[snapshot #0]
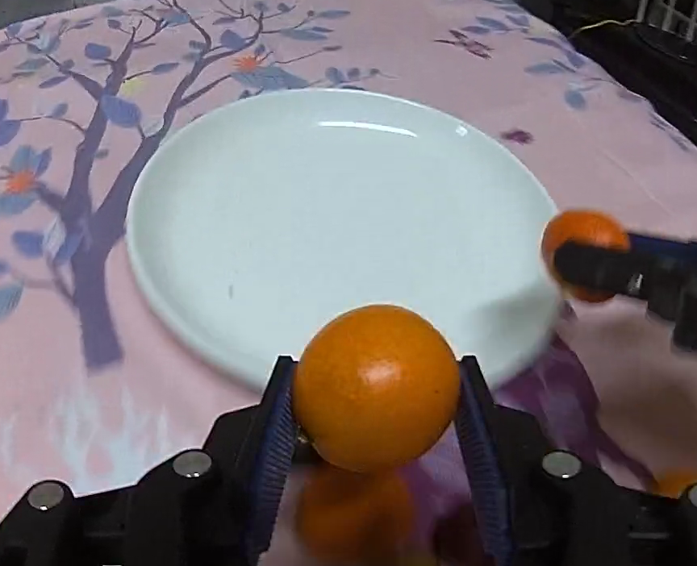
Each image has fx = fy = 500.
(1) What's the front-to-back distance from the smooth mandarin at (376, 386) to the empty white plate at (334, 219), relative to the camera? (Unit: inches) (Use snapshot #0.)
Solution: 7.9
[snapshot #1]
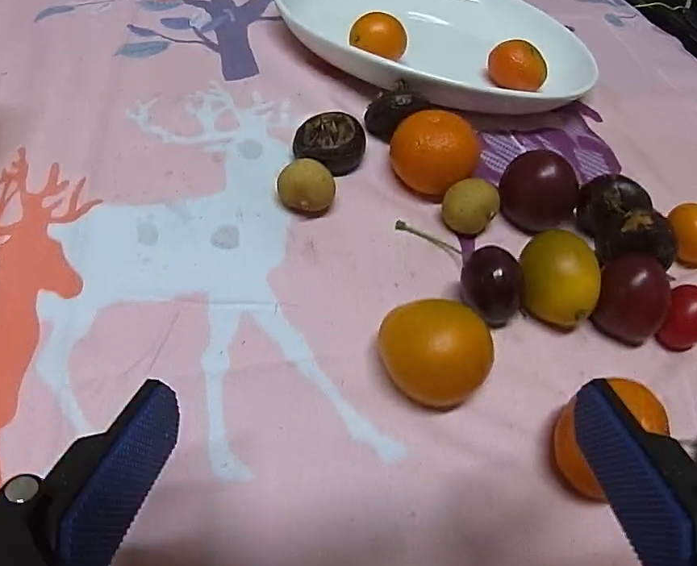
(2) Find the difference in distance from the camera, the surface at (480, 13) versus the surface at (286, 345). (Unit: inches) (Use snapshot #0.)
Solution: 13.6
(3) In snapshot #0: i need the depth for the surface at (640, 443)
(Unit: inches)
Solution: 9.0
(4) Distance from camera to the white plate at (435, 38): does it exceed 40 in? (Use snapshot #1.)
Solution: nope
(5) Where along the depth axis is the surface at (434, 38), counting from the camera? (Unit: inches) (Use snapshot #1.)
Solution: 14.4
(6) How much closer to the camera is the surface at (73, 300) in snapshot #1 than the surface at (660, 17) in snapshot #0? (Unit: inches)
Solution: 35.8
